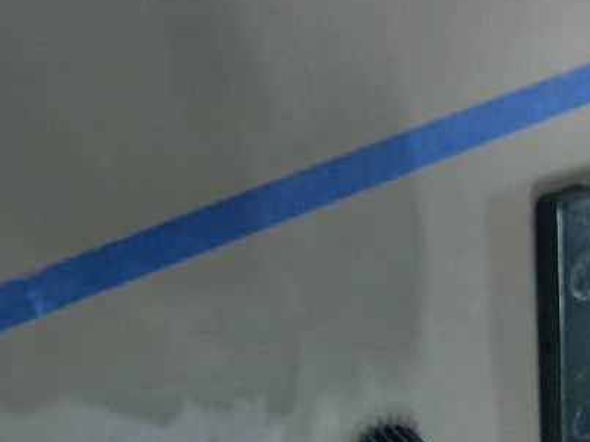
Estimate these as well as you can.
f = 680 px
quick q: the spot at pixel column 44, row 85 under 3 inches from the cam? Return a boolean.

false

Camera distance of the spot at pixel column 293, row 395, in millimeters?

about 168 millimeters

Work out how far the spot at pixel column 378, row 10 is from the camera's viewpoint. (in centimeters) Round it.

about 15 centimeters

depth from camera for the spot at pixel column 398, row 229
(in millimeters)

about 168 millimeters

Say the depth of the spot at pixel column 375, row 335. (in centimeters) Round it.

about 17 centimeters

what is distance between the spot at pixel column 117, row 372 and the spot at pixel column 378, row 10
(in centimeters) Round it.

about 10 centimeters

